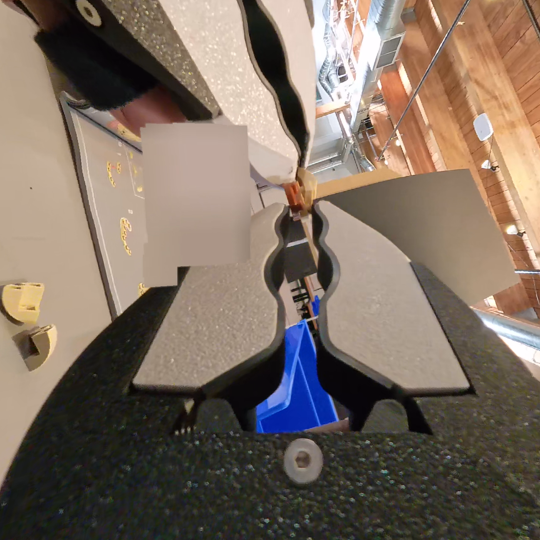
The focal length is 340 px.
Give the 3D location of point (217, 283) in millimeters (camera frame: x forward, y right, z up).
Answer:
(90, -13, -2)

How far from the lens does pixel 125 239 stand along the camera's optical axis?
0.287 metres

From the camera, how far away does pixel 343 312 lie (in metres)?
0.080

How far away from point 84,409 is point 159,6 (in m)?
0.089

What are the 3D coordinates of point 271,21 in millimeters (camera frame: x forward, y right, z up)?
(104, 1, 84)

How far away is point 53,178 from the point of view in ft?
0.747

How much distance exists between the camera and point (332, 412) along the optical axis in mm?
482

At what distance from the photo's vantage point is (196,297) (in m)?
0.086

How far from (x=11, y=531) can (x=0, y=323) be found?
0.146 m

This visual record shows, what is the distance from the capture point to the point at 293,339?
0.378 meters

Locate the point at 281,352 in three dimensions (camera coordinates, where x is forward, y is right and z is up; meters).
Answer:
(0.077, 0.003, -0.017)

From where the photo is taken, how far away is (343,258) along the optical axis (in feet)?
0.311

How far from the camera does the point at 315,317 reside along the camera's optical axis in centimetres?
361.1

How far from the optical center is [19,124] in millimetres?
212
